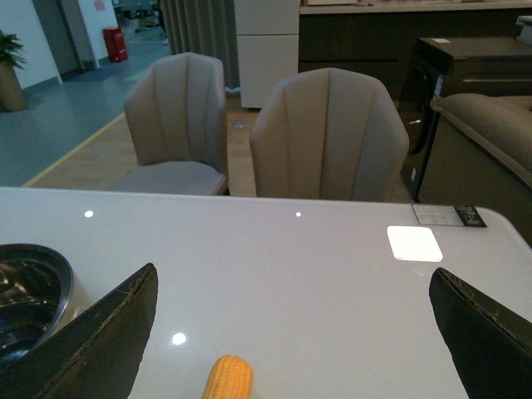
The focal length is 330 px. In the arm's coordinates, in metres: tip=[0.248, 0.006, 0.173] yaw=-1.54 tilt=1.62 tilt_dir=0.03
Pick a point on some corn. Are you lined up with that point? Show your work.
Corn: pixel (229, 381)
Spot straight below the gripper: below the image
Offset right in the image ≈ -0.060 m
Offset up in the image ≈ 0.161 m
Image right, in the arm's axes = (cos(yaw), sin(yaw)) = (cos(-1.54), sin(-1.54)) = (0.031, -1.000)
Image up, in the arm's axes = (-sin(yaw), cos(yaw)) = (1.000, 0.031)
Move = offset right × image right + offset up × image up = -0.060 × (0.031, -1.000) + 0.161 × (1.000, 0.031) = (0.159, 0.065) m
Goal = tip + move = (0.248, 0.006) + (0.159, 0.065) = (0.407, 0.071) m
Length of the move = √(0.159² + 0.065²) = 0.172 m
Lined up (within 0.02 m)? 0.172 ≥ 0.02, so no
